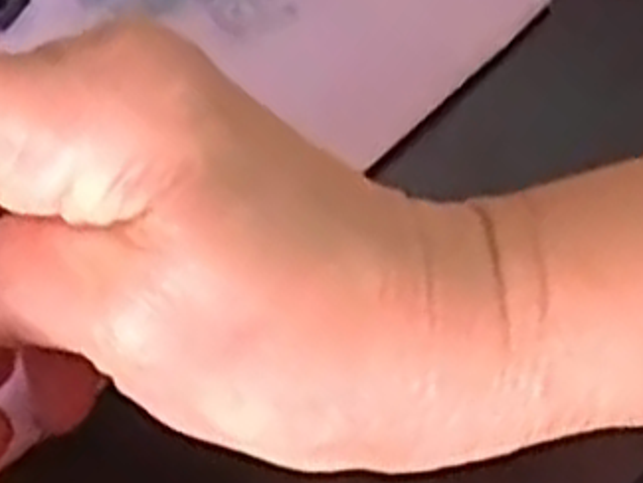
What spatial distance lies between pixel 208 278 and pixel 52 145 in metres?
0.03

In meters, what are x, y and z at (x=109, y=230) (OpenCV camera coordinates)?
(-0.034, -0.002, 0.231)

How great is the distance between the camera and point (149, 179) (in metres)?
0.23

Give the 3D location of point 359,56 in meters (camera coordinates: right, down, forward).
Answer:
(0.009, -0.046, 0.357)

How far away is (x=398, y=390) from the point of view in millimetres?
243

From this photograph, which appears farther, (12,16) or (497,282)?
(12,16)

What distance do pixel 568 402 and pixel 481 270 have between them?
0.093 feet

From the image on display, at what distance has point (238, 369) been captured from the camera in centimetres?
23.5

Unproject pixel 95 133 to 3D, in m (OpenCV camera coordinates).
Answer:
(-0.036, -0.017, 0.228)

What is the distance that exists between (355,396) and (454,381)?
0.057 ft

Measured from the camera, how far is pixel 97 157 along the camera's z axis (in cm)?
22.9

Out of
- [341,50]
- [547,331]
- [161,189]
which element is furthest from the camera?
[341,50]

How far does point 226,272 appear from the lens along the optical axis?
0.749 feet

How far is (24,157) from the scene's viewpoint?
0.771 ft

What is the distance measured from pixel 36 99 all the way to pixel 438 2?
0.15 metres

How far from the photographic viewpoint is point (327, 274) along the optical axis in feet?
0.77

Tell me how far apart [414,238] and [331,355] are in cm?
2.6

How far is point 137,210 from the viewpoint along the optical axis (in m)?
0.23

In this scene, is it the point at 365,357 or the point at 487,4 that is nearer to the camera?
the point at 365,357

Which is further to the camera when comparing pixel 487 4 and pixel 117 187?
pixel 487 4

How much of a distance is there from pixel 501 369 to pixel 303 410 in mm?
35

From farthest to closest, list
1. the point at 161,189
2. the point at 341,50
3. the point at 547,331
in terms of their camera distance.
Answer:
the point at 341,50 → the point at 547,331 → the point at 161,189

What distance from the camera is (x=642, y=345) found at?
0.25m
